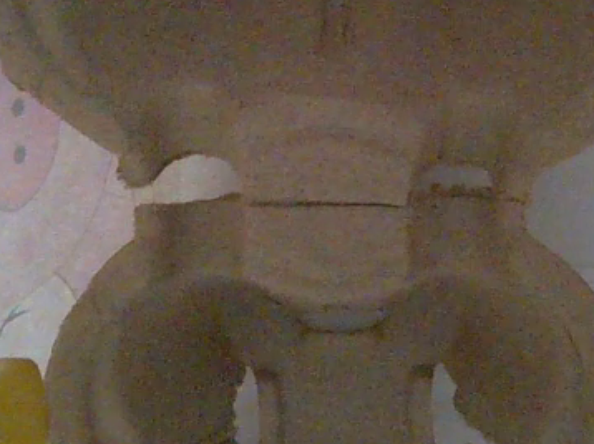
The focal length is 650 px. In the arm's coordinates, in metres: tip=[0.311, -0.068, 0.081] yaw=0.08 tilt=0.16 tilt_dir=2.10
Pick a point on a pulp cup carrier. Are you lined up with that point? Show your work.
Pulp cup carrier: pixel (350, 249)
Spot straight below the gripper: (355, 291)
Gap right in the picture ≈ 0.000 m
Gap up in the picture ≈ 0.008 m
Picture right, in the arm's axes = (cos(yaw), sin(yaw)) = (cos(0.08), sin(0.08)) = (0.997, 0.080)
Picture up, in the arm's axes = (-sin(yaw), cos(yaw)) = (-0.080, 0.997)
Move = gap right · picture right + gap up · picture up = 0.000 · (0.997, 0.080) + 0.008 · (-0.080, 0.997) = (-0.001, 0.008) m
New position = tip + move = (0.311, -0.068) + (-0.001, 0.008) = (0.310, -0.060) m
Distance to move = √((-0.001)² + 0.008²) = 0.008 m
Lined up (within 0.02 m)? 0.008 < 0.02, so yes
